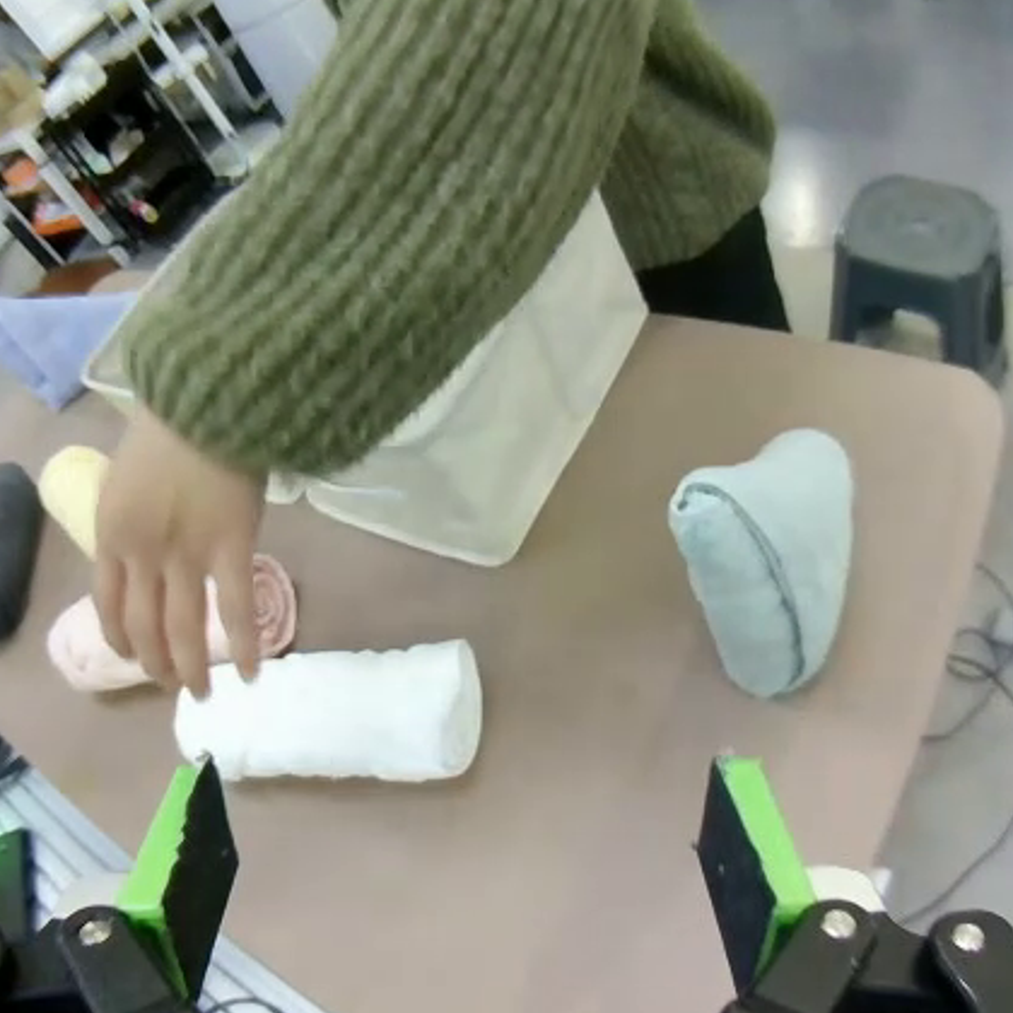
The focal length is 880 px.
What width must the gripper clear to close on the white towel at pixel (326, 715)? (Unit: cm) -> 8.3 cm
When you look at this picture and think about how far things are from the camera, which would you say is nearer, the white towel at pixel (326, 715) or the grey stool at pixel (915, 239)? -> the white towel
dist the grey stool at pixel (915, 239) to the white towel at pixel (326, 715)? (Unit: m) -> 1.274 m
